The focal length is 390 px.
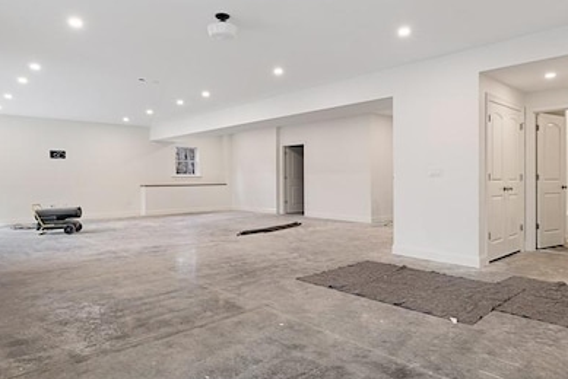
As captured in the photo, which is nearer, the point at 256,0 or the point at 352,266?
the point at 256,0

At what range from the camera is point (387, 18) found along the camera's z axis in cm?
387

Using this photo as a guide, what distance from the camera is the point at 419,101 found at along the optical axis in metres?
5.32

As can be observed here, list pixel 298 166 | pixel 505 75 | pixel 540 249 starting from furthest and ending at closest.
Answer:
pixel 298 166 → pixel 540 249 → pixel 505 75

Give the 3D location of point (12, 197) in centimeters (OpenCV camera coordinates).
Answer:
(-678, 19, 985)

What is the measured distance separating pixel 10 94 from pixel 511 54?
828 cm

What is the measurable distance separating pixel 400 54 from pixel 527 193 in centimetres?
297

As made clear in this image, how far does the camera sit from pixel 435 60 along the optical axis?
5.11 m

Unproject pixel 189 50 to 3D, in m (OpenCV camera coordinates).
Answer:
(-1.19, -1.76, 4.88)

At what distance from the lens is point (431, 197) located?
5.26m

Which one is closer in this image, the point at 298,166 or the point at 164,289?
the point at 164,289

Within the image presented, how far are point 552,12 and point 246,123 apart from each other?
5.95 metres

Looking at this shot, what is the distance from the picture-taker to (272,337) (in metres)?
2.83

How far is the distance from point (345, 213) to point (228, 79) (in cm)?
484

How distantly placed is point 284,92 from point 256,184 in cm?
530

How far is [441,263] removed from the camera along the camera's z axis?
16.7ft

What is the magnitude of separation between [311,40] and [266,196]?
305 inches

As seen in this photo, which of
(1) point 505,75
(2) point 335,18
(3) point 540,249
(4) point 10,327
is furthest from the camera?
(3) point 540,249

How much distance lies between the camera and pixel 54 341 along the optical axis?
110 inches

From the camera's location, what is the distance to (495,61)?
14.9 ft

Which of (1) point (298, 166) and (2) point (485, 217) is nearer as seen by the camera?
(2) point (485, 217)

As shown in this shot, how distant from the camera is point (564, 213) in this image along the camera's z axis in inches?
248

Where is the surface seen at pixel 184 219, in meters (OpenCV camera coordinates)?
(-2.66, 0.79, 10.56)
